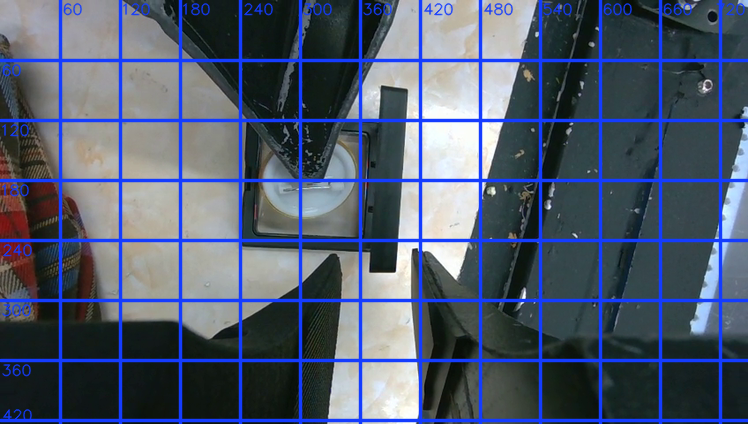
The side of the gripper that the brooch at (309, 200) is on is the left.
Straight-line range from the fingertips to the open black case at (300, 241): 7 centimeters.
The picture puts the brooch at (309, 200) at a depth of 19 centimeters.
